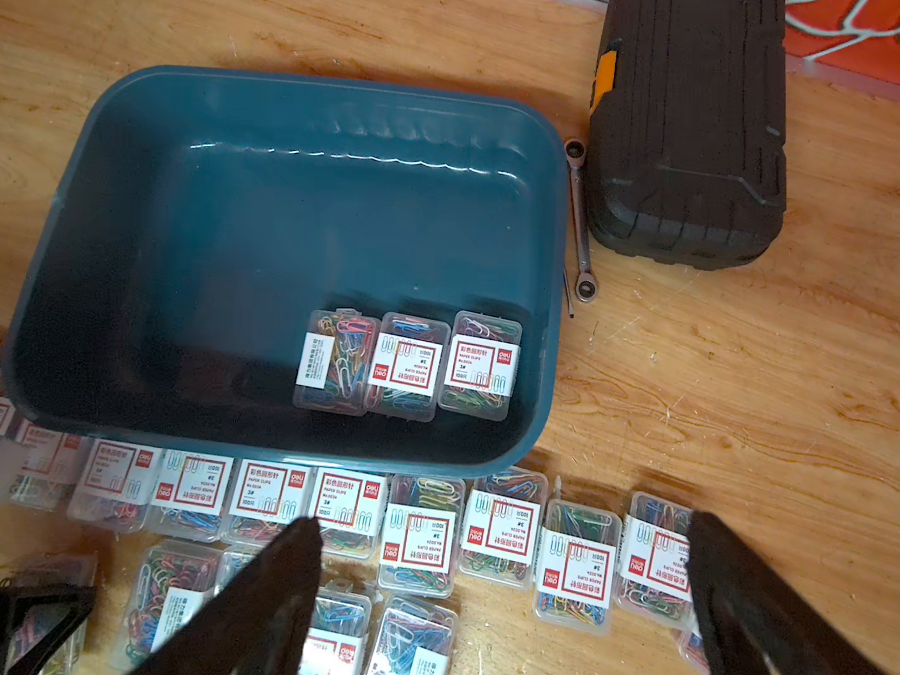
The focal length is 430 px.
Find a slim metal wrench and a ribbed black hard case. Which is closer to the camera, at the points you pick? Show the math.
Slim metal wrench: at (580, 220), depth ~ 36.9 cm
Ribbed black hard case: at (690, 113), depth ~ 32.3 cm
Compare the depths: 32.3 < 36.9
Closer to the camera: ribbed black hard case
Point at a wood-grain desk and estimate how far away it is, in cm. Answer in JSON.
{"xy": [834, 385], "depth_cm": 34.3}
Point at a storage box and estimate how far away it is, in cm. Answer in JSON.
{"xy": [327, 88], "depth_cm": 32.7}
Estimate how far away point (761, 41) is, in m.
0.34
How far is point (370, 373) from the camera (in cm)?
31.6
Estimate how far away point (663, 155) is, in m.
0.31
